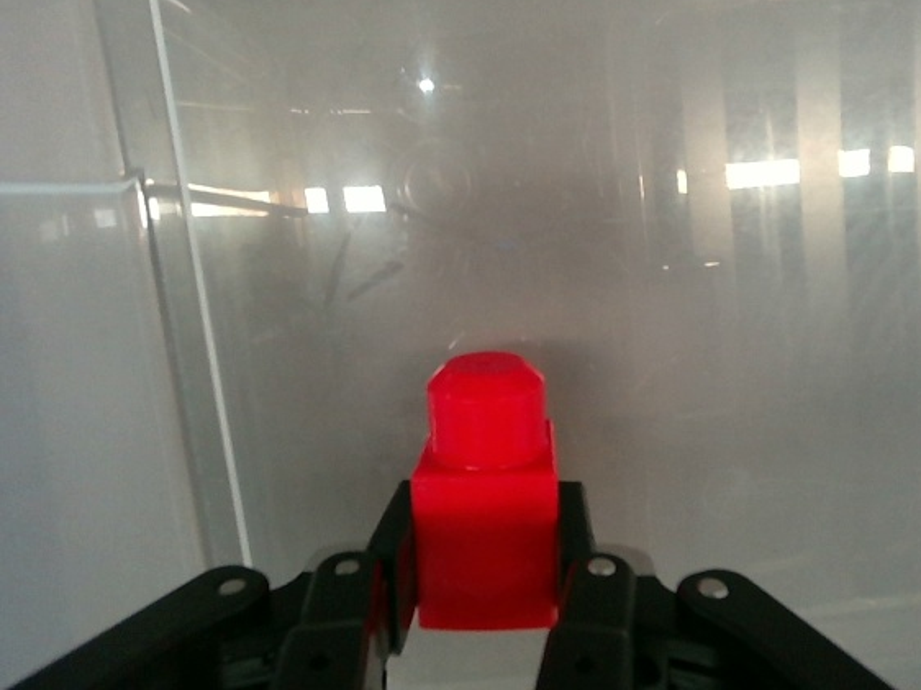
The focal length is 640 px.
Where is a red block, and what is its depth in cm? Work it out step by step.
Location: (485, 500)
Edge pixels: (484, 353), (484, 630)
Size in pixels = 630 - 353 = 277 px
True size ≈ 5.9 cm
Distance from the camera = focal length * true size / size in pixels = 640 * 5.9 / 277 = 13.6 cm
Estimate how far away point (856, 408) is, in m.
0.170
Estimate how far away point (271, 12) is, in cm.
15.7
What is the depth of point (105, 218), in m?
0.164
